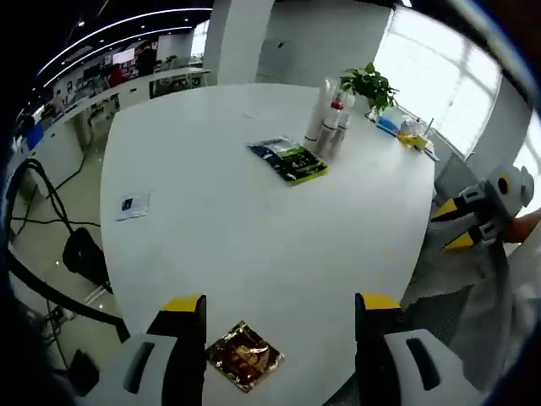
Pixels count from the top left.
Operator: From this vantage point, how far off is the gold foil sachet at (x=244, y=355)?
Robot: approx. 13.5 cm
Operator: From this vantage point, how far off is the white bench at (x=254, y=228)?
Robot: approx. 23.8 cm
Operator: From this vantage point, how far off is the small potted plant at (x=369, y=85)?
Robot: approx. 76.9 cm
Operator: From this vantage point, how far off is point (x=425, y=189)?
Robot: approx. 45.6 cm
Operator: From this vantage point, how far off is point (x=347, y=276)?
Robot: approx. 21.5 cm
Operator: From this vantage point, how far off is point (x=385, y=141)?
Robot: approx. 65.3 cm
